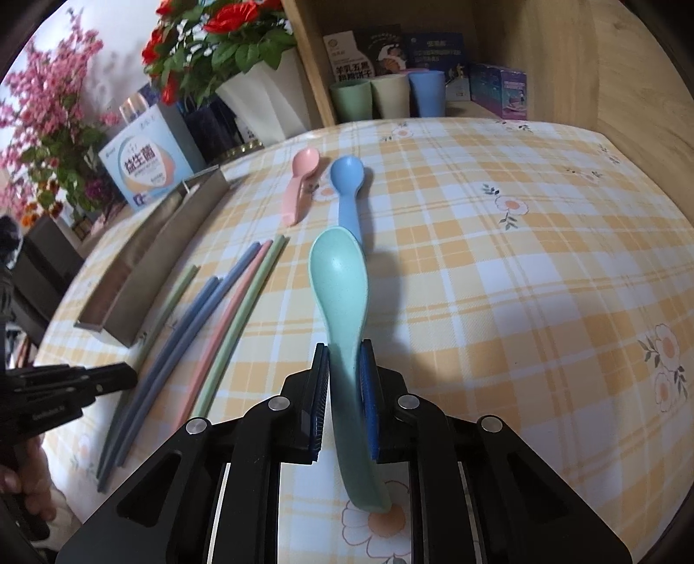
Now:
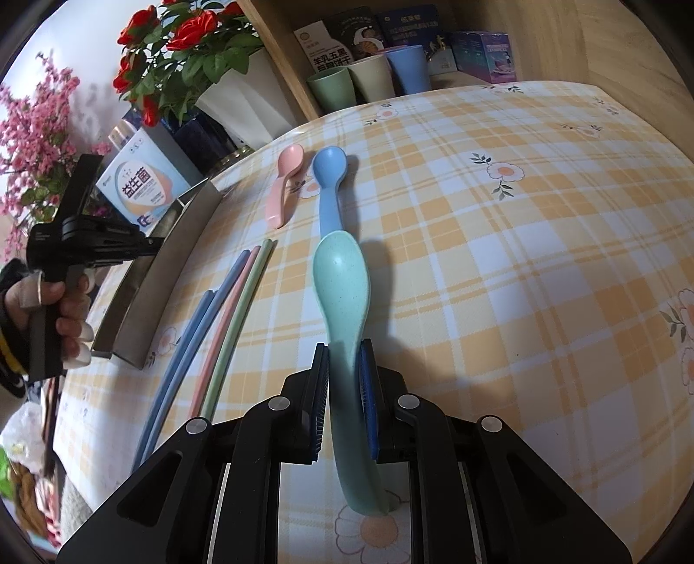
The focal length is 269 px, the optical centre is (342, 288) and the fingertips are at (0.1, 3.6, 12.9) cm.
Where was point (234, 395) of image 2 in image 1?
[238, 384]
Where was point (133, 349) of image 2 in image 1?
[122, 326]
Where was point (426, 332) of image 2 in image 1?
[434, 338]
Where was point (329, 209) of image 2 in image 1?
[349, 216]
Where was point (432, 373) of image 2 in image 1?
[435, 375]
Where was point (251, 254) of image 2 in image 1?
[263, 247]
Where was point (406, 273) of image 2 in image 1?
[418, 283]
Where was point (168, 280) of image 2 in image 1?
[166, 261]
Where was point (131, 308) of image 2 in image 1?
[127, 285]
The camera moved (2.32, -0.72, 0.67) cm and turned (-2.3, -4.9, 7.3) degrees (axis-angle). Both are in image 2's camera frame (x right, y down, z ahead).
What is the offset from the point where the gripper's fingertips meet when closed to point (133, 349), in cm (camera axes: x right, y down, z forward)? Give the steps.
In image 1: (122, 326)
Lens distortion: too large to triangulate
Depth ≈ 19.5 cm
Right of the camera ≈ -20.0 cm
Down from the camera ≈ 5.8 cm
Offset = (right, down, depth) - fingertips = (-20.0, 5.8, 19.5) - (0.1, 3.6, 12.9) = (-20.1, 2.2, 6.6) cm
Is that point where the fingertips would close? no
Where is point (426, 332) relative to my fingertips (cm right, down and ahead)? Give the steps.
In image 1: (434, 338)
Lens distortion: too large to triangulate
Depth ≈ 12.2 cm
Right of the camera ≈ 4.0 cm
Down from the camera ≈ 2.1 cm
Offset = (right, down, depth) - fingertips = (4.0, 2.1, 12.2) - (0.1, 3.6, 12.9) = (3.9, -1.5, -0.7) cm
Is that point where the fingertips would close? maybe
